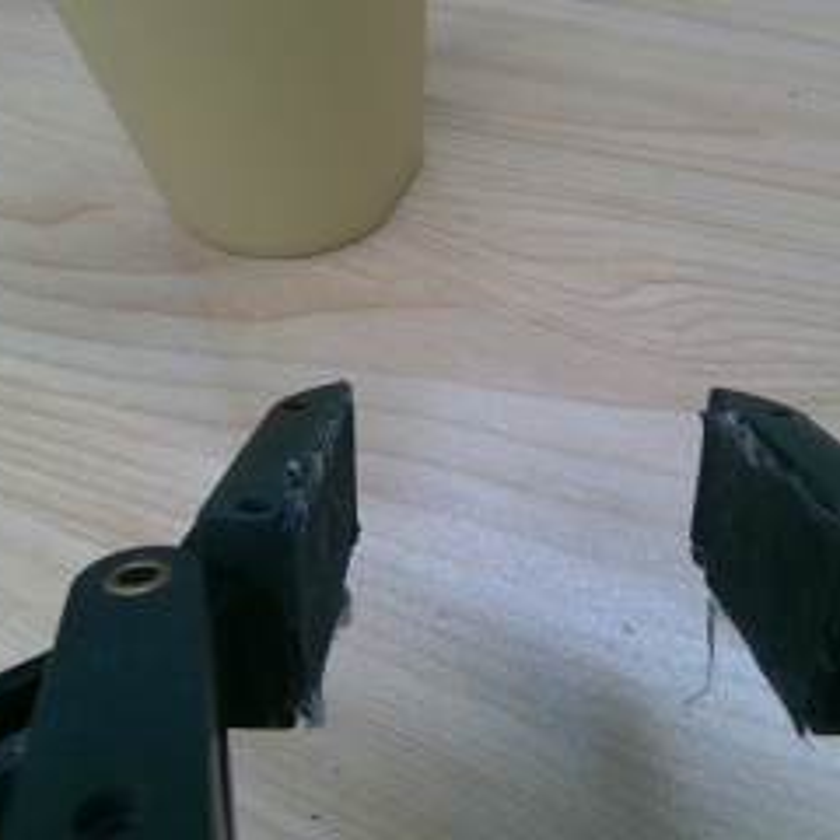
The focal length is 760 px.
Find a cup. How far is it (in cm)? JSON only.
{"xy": [260, 89], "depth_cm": 15.3}
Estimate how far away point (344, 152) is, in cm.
17.4
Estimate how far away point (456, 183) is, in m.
0.211
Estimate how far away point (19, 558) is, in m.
0.150
